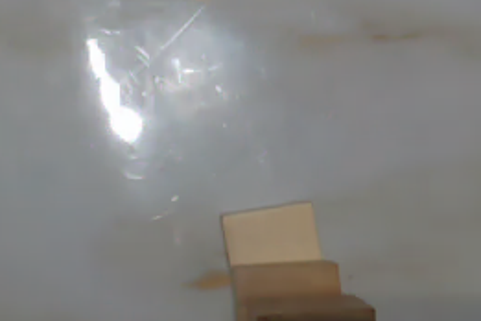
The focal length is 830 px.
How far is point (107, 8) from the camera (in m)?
0.301
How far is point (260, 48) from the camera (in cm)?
29.8
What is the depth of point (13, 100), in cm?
30.0
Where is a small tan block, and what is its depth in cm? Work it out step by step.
Pixel: (271, 237)
Opposite edges: (225, 243), (316, 230)
Apparent size = sqrt((316 - 225)^2 + (243 - 230)^2) = 92 px
Real size ≈ 3.2 cm
Distance from the camera = focal length * real size / apparent size = 830 * 3.2 / 92 = 28.9 cm
